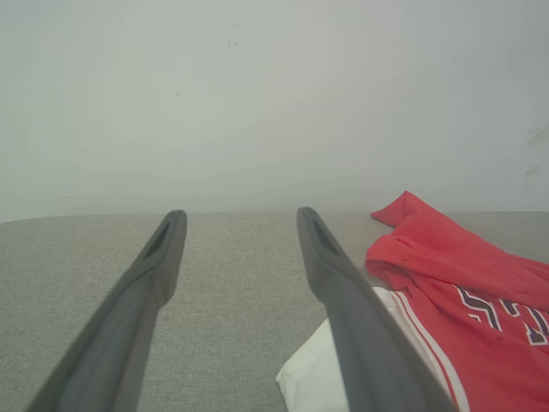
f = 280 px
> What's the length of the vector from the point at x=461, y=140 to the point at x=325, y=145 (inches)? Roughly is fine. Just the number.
13
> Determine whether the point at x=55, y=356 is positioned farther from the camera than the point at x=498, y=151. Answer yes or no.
no
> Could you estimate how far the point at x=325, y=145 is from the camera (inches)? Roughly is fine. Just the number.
24
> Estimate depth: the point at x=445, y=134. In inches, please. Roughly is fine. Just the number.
25
